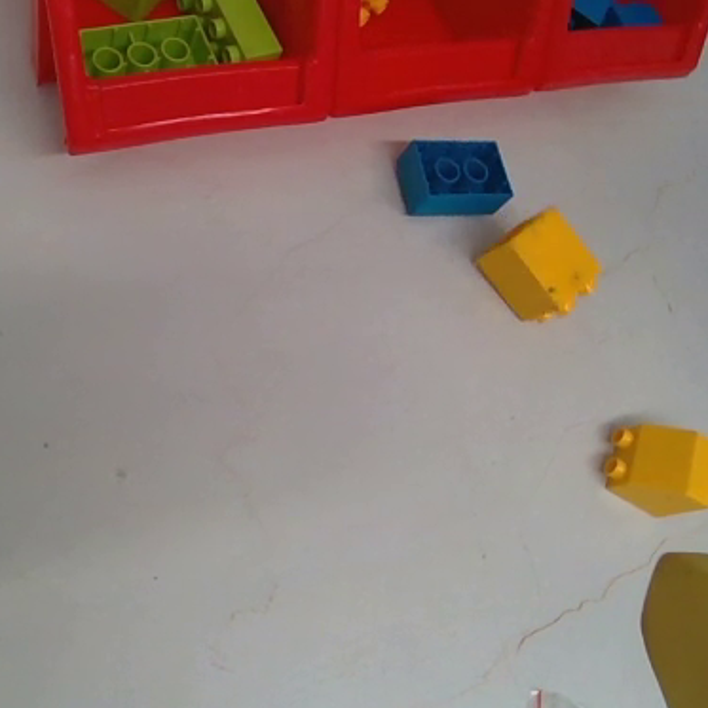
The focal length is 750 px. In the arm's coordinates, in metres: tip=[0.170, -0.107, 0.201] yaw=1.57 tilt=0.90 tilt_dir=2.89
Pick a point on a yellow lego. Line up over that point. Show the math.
Yellow lego: at (541, 266)
Going straight down, the gripper lands at: (110, 627)
Error right in the image ≈ 0.181 m
Error up in the image ≈ 0.151 m
Image right, in the arm's axes = (cos(yaw), sin(yaw)) = (cos(1.57), sin(1.57)) = (0.001, 1.000)
Image up, in the arm's axes = (-sin(yaw), cos(yaw)) = (-1.000, 0.001)
Move = error right × image right + error up × image up = 0.181 × (0.001, 1.000) + 0.151 × (-1.000, 0.001) = (-0.151, 0.181) m
Goal = tip + move = (0.170, -0.107) + (-0.151, 0.181) = (0.019, 0.074) m
Distance to move = √((-0.151)² + 0.181²) = 0.236 m
Lined up already (within 0.02 m)? 0.236 ≥ 0.02, so no
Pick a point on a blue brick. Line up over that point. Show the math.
Blue brick: at (625, 14)
Going straight down, the gripper lands at: (110, 627)
Error right in the image ≈ 0.262 m
Error up in the image ≈ 0.320 m
Image right, in the arm's axes = (cos(yaw), sin(yaw)) = (cos(1.57), sin(1.57)) = (0.001, 1.000)
Image up, in the arm's axes = (-sin(yaw), cos(yaw)) = (-1.000, 0.001)
Move = error right × image right + error up × image up = 0.262 × (0.001, 1.000) + 0.320 × (-1.000, 0.001) = (-0.320, 0.262) m
Goal = tip + move = (0.170, -0.107) + (-0.320, 0.262) = (-0.150, 0.155) m
Distance to move = √((-0.320)² + 0.262²) = 0.414 m
Lined up already (within 0.02 m)? 0.414 ≥ 0.02, so no
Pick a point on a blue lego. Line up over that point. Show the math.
Blue lego: at (448, 177)
Going straight down, the gripper lands at: (110, 627)
Error right in the image ≈ 0.146 m
Error up in the image ≈ 0.201 m
Image right, in the arm's axes = (cos(yaw), sin(yaw)) = (cos(1.57), sin(1.57)) = (0.001, 1.000)
Image up, in the arm's axes = (-sin(yaw), cos(yaw)) = (-1.000, 0.001)
Move = error right × image right + error up × image up = 0.146 × (0.001, 1.000) + 0.201 × (-1.000, 0.001) = (-0.201, 0.146) m
Goal = tip + move = (0.170, -0.107) + (-0.201, 0.146) = (-0.031, 0.039) m
Distance to move = √((-0.201)² + 0.146²) = 0.248 m
Lined up already (within 0.02 m)? 0.248 ≥ 0.02, so no
